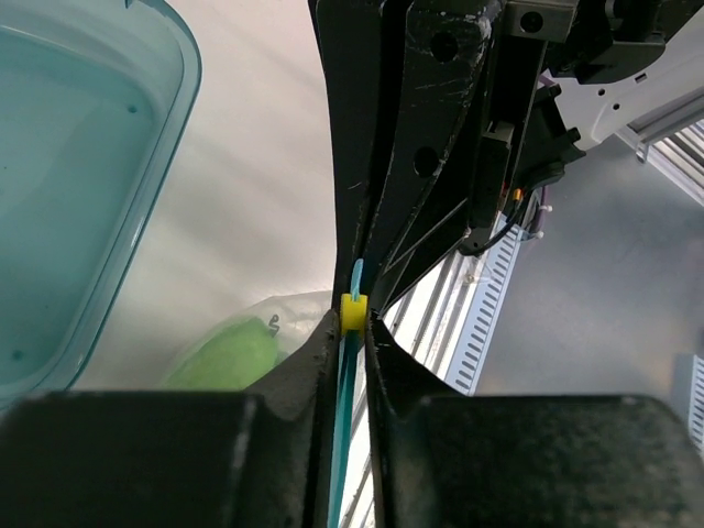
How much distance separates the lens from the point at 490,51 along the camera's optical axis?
123 mm

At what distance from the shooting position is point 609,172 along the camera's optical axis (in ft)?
2.159

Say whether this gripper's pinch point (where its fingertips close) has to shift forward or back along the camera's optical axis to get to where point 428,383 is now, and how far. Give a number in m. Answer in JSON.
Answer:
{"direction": "back", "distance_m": 0.063}

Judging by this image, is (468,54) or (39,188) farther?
(39,188)

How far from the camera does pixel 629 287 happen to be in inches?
23.86

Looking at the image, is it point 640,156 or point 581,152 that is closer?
point 581,152

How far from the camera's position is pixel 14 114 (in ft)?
1.200

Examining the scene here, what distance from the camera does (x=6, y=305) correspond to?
1.074 feet

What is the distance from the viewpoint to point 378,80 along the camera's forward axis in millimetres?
132

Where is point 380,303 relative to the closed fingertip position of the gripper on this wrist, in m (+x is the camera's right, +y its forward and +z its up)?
(0.011, 0.019, 0.004)

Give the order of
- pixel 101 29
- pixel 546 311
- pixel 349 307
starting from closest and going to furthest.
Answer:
pixel 349 307 < pixel 101 29 < pixel 546 311

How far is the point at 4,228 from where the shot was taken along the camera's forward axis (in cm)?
34.1

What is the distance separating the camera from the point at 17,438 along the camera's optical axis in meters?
0.033

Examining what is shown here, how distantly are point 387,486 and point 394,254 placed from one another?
0.330ft

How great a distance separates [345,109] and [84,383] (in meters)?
0.316

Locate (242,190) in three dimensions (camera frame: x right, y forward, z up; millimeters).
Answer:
(-112, 423, 75)

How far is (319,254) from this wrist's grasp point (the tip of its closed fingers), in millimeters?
291

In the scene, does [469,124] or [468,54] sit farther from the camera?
[469,124]

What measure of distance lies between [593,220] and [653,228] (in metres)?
0.135

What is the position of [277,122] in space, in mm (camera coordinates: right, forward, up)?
(-83, 457, 154)

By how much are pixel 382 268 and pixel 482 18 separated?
0.082m

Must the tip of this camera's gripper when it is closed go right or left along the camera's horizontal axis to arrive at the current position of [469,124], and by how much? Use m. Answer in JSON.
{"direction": "right", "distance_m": 0.040}

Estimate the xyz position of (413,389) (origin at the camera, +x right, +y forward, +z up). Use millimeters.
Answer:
(11, 82, -23)

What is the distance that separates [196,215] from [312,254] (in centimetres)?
11.7

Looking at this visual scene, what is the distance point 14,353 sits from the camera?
321 millimetres

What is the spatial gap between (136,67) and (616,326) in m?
0.648

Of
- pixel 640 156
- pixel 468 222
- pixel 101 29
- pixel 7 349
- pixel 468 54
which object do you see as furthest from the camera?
pixel 640 156
